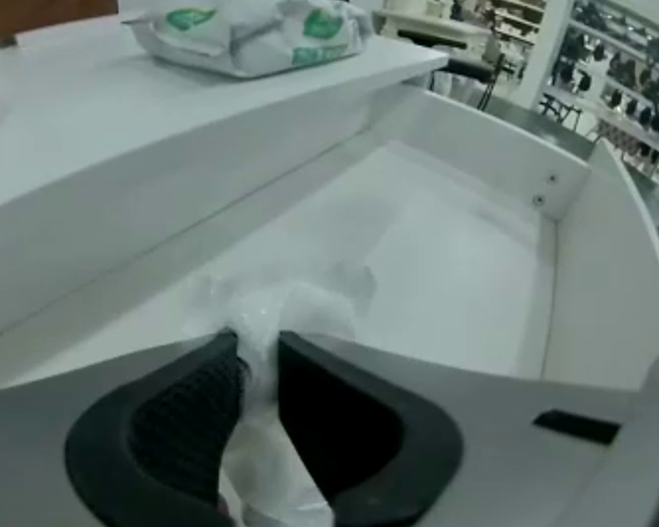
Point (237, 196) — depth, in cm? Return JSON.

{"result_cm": 25.1}

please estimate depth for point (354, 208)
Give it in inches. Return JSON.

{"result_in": 11.0}

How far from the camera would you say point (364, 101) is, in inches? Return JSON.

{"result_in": 13.8}

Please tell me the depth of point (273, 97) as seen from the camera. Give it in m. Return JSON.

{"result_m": 0.120}

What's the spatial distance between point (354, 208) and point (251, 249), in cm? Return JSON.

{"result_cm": 10.9}

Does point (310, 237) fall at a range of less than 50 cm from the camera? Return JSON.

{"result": true}

